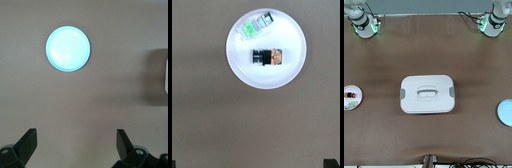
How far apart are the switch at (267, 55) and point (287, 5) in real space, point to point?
Estimated: 12.3 centimeters.
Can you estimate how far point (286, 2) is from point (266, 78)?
Looks like 18.1 centimeters.
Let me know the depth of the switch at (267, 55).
Roughly 56.4 centimeters from the viewpoint.
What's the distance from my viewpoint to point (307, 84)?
About 60.0 centimeters from the camera.
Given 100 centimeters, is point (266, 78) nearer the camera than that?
Yes
